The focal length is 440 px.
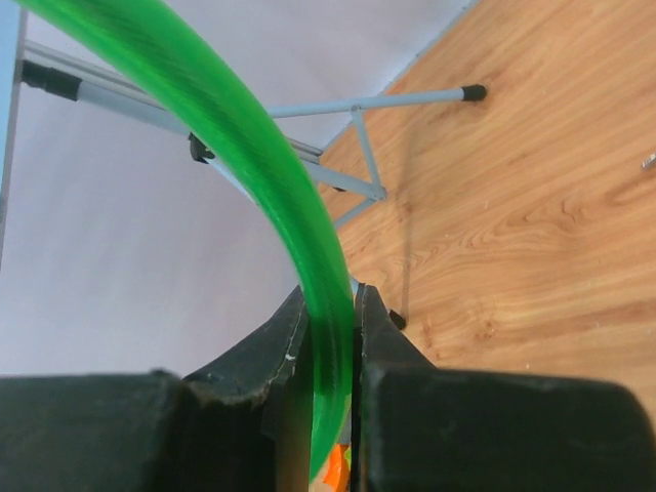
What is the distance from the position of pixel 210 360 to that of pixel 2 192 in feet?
1.44

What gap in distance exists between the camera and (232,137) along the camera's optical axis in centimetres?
7.8

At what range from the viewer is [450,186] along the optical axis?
0.53 meters

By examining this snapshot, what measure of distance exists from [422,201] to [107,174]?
532mm

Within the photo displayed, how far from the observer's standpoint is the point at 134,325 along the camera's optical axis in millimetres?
705

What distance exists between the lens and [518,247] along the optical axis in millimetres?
416

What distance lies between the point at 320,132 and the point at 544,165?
21.65 inches

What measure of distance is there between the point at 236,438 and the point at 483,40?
59.4cm

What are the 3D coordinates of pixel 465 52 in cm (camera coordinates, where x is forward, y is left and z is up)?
(56.5, -18.1, 25.3)

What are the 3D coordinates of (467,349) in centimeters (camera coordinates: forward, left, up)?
(44.3, -14.3, -10.5)

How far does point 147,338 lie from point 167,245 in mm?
160

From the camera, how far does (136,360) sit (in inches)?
27.21

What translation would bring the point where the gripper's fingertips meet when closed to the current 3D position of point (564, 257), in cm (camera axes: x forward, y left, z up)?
(21.9, -20.3, 0.7)

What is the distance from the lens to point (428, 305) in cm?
51.0

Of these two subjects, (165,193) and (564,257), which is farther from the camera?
(165,193)

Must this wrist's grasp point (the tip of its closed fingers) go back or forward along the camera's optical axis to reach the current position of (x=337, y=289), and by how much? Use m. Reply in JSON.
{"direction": "back", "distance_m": 0.048}

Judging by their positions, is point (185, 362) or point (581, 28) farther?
point (185, 362)

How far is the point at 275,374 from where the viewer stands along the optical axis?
0.08m

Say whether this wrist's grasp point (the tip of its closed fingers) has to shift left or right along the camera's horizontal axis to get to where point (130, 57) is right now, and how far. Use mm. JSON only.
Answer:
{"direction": "left", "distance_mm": 31}

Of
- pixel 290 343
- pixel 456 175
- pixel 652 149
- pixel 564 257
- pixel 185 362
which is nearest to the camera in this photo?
pixel 290 343

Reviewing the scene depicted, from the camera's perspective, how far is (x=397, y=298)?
0.57 meters

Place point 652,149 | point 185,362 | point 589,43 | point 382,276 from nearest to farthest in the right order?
point 652,149 < point 589,43 < point 382,276 < point 185,362

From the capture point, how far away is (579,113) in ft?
1.27

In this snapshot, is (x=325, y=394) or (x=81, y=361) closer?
(x=325, y=394)

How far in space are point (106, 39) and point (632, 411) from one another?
0.259 feet

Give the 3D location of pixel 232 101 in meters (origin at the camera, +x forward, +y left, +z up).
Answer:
(0.075, 0.016, 0.025)

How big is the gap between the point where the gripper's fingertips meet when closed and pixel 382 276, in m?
0.47
